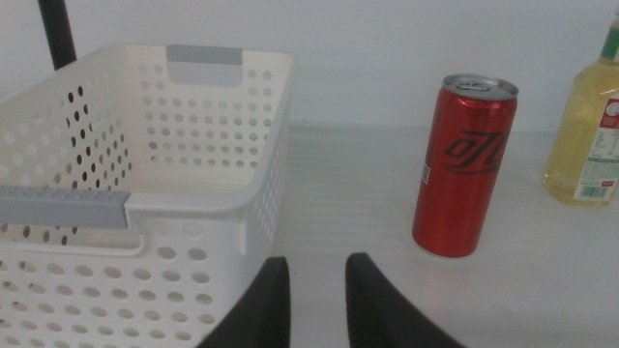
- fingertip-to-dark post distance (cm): 39.3
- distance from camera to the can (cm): 32.6
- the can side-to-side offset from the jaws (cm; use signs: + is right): 11.0
